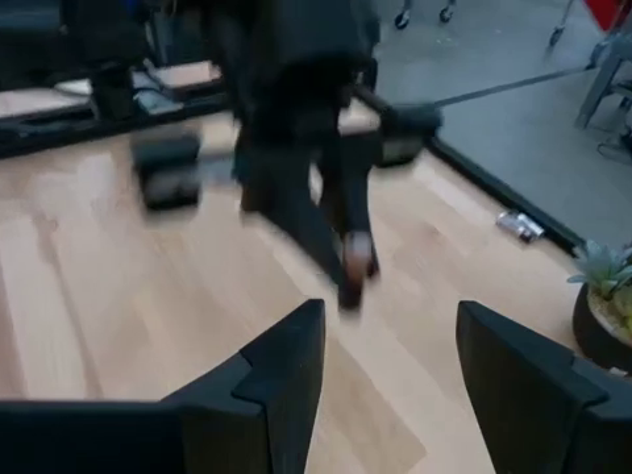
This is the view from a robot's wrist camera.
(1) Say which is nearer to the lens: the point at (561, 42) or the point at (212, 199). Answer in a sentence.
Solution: The point at (561, 42) and the point at (212, 199) differ in depth, and the closer of them is the point at (212, 199).
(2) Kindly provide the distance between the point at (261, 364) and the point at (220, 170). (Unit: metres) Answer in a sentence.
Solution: The point at (261, 364) and the point at (220, 170) are 0.18 metres apart.
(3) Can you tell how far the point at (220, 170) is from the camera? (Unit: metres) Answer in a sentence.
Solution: The point at (220, 170) appears at a camera distance of 0.23 metres.
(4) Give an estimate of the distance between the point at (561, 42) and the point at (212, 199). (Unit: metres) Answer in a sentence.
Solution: Going straight from the point at (561, 42) to the point at (212, 199) covers 4.29 metres.
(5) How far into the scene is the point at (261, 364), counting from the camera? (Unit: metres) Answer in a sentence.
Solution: In this image, the depth of the point at (261, 364) is roughly 0.07 metres.
